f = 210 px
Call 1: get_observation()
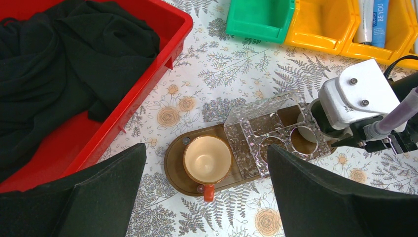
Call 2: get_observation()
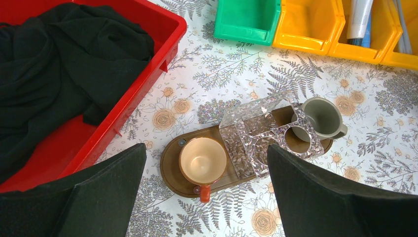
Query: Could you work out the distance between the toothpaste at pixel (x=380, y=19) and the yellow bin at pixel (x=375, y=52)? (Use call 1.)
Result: 8.4 centimeters.
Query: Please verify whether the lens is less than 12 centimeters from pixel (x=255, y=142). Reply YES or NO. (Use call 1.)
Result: NO.
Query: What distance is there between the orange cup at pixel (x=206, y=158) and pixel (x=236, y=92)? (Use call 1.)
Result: 17.4 centimeters.
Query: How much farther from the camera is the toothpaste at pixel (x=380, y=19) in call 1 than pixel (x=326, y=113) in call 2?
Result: 10.6 centimeters.
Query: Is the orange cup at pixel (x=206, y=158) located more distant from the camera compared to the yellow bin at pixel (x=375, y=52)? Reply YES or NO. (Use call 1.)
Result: NO.
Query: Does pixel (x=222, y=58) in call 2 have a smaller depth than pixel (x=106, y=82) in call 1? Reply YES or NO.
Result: NO.
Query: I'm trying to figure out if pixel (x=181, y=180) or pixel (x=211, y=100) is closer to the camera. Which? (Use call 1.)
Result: Pixel (x=181, y=180).
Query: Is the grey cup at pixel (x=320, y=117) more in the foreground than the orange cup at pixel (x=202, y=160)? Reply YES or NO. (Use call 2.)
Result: NO.
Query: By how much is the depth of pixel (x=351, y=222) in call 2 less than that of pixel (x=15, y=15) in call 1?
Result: 29.8 centimeters.
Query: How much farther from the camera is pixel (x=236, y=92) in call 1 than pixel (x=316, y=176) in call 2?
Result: 31.9 centimeters.
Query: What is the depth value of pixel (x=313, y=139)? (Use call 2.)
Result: 27.7 centimeters.
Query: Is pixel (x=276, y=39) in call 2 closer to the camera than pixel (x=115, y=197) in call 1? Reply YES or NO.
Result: NO.
